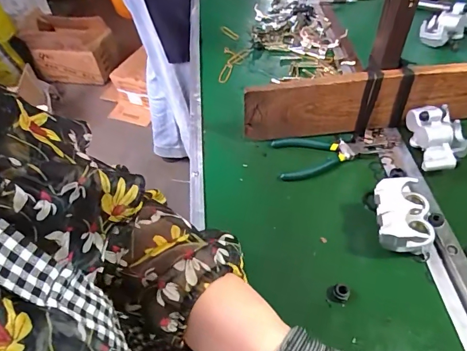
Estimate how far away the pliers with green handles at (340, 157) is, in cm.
52.9
